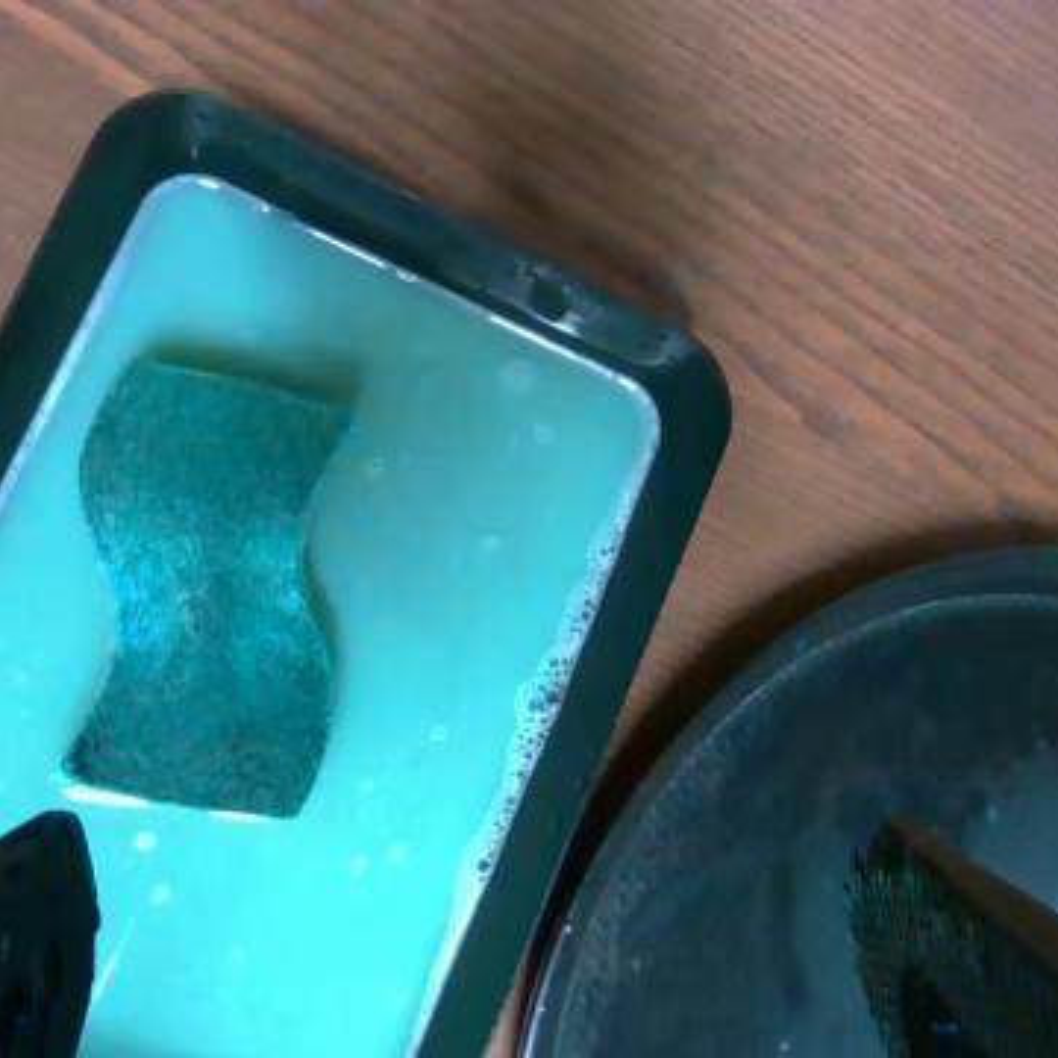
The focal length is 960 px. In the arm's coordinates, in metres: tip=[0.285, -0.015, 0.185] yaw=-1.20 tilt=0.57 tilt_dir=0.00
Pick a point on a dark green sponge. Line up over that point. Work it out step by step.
Dark green sponge: pixel (210, 445)
Going straight down, the gripper lands at: (326, 697)
Offset right in the picture ≈ -0.033 m
Offset up in the picture ≈ 0.067 m
Picture right, in the arm's axes = (cos(yaw), sin(yaw)) = (cos(-1.20), sin(-1.20)) = (0.362, -0.932)
Picture up, in the arm's axes = (-sin(yaw), cos(yaw)) = (0.932, 0.362)
Move = offset right × picture right + offset up × picture up = -0.033 × (0.362, -0.932) + 0.067 × (0.932, 0.362) = (0.050, 0.055) m
Target = tip + move = (0.285, -0.015) + (0.050, 0.055) = (0.335, 0.040) m
Distance to move = √(0.050² + 0.055²) = 0.074 m
Lined up before moving (within 0.02 m)? 0.074 ≥ 0.02, so no
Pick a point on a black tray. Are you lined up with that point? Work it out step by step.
Black tray: pixel (177, 133)
Going straight down, the gripper lands at: (326, 697)
Offset right in the picture ≈ -0.044 m
Offset up in the picture ≈ 0.154 m
Picture right, in the arm's axes = (cos(yaw), sin(yaw)) = (cos(-1.20), sin(-1.20)) = (0.362, -0.932)
Picture up, in the arm's axes = (-sin(yaw), cos(yaw)) = (0.932, 0.362)
Move = offset right × picture right + offset up × picture up = -0.044 × (0.362, -0.932) + 0.154 × (0.932, 0.362) = (0.128, 0.097) m
Target = tip + move = (0.285, -0.015) + (0.128, 0.097) = (0.413, 0.082) m
Distance to move = √(0.128² + 0.097²) = 0.161 m
Lined up (within 0.02 m)? 0.161 ≥ 0.02, so no
